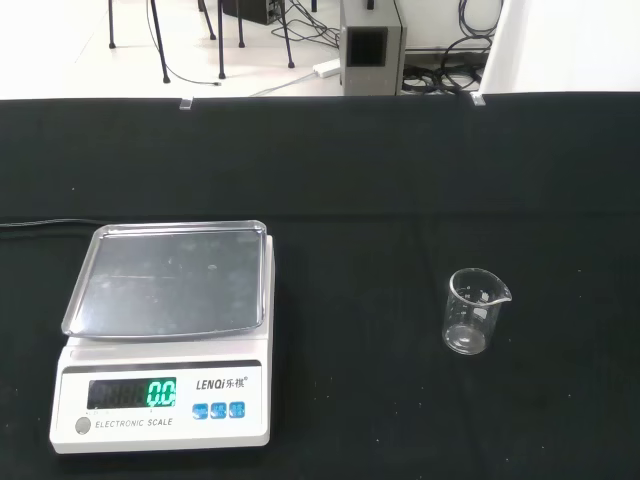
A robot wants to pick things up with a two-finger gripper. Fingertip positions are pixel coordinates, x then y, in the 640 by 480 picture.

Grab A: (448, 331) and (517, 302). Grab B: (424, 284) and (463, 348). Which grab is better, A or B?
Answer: A

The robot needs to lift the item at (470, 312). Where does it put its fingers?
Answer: [[435, 296], [517, 318]]

